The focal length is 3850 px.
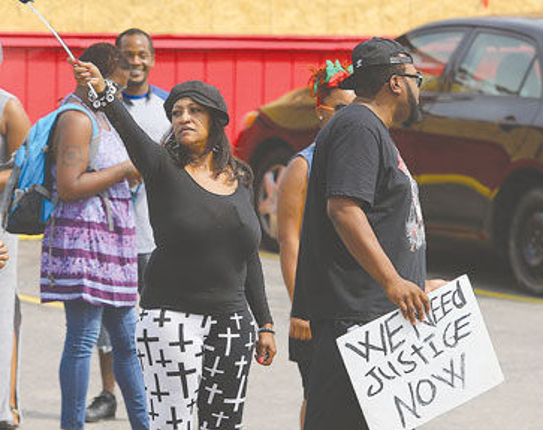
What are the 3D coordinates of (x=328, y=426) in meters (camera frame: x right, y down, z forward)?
(0.19, 0.71, 12.89)

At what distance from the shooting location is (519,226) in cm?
2574

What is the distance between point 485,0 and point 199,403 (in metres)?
23.6

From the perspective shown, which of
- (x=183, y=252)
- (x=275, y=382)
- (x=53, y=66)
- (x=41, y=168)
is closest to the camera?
(x=183, y=252)

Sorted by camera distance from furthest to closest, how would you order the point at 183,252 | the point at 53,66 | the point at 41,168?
the point at 53,66 > the point at 41,168 > the point at 183,252

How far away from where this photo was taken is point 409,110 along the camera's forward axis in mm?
13229

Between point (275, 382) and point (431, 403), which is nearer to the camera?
point (431, 403)

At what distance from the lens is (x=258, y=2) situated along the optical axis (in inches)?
1356

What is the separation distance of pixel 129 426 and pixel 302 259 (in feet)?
16.8

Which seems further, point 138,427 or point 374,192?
point 138,427

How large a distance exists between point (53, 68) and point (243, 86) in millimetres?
2134

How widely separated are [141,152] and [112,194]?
4326mm

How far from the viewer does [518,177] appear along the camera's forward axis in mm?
25667

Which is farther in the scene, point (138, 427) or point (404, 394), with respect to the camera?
point (138, 427)

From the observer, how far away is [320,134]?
1311cm

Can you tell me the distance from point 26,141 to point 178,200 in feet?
13.9

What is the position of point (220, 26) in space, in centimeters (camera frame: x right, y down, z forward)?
(-45, -168, 3429)

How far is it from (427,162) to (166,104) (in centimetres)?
1391

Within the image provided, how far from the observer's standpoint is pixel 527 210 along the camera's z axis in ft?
83.7

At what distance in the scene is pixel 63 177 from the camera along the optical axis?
642 inches

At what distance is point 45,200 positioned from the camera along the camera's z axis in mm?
16458

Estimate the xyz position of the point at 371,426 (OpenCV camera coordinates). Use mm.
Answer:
(330, 695, 12681)

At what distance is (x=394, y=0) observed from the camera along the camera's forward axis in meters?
35.4
